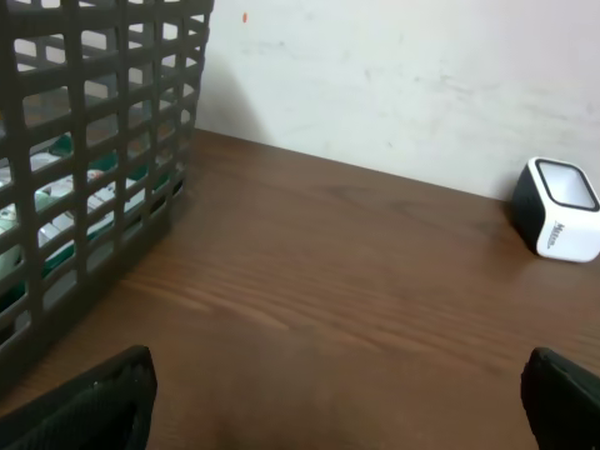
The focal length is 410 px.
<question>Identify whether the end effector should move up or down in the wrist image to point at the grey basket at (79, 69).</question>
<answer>Up</answer>
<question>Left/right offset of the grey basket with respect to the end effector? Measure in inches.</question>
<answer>Left by 5.1 in</answer>
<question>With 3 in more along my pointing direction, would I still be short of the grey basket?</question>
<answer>Yes</answer>
